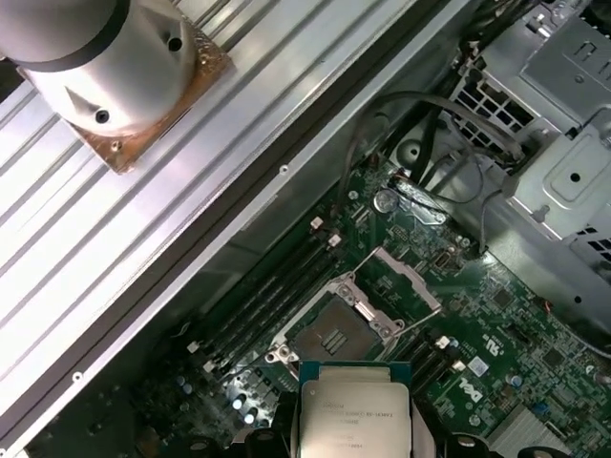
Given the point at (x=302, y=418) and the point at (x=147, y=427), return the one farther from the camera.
the point at (x=147, y=427)

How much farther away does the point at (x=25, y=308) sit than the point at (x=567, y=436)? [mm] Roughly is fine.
75mm

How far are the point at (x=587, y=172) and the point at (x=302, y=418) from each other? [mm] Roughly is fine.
224mm

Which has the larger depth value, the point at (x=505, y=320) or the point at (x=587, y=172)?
the point at (x=505, y=320)

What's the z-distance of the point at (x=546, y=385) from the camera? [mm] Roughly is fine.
295mm

